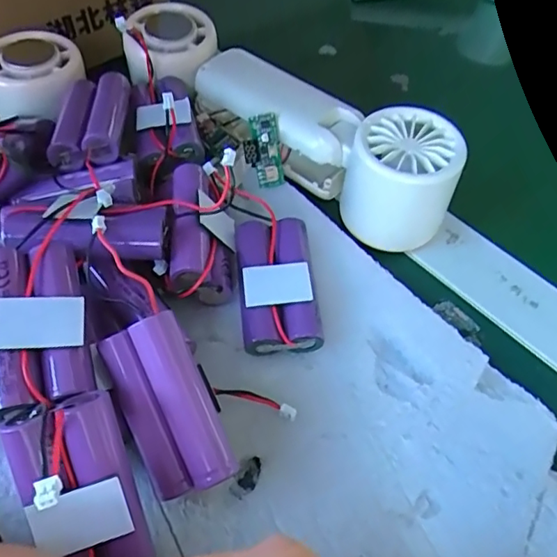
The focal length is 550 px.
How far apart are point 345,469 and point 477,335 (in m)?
0.097

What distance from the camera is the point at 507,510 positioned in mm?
209

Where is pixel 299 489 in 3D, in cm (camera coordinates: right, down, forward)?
(0.8, 8.4, 21.8)

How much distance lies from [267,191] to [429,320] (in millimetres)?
111

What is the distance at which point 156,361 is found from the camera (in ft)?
0.674

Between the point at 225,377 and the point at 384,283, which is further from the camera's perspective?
the point at 384,283

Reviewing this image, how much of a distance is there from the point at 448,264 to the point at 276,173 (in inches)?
4.13

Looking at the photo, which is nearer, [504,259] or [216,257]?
[216,257]

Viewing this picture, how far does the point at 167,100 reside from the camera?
10.64 inches

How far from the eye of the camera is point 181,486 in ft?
0.674

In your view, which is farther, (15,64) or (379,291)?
(15,64)

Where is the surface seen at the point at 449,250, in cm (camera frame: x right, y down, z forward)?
(9.3, -1.5, 29.9)

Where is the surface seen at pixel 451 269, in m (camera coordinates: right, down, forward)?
(0.092, -0.005, 0.291)

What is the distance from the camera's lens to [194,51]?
0.327 metres

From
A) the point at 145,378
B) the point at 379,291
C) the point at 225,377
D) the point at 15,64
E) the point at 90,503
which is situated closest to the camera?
the point at 90,503

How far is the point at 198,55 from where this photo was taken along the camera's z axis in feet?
1.075

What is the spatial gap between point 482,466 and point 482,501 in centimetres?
1.4

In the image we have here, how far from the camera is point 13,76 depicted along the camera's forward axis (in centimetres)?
30.8

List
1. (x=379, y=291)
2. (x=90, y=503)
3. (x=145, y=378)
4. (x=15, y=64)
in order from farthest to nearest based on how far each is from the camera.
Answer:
1. (x=15, y=64)
2. (x=379, y=291)
3. (x=145, y=378)
4. (x=90, y=503)

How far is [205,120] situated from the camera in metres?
0.319

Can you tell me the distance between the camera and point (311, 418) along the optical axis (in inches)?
9.24

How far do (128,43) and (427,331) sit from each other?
0.786 feet

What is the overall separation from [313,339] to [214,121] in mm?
152
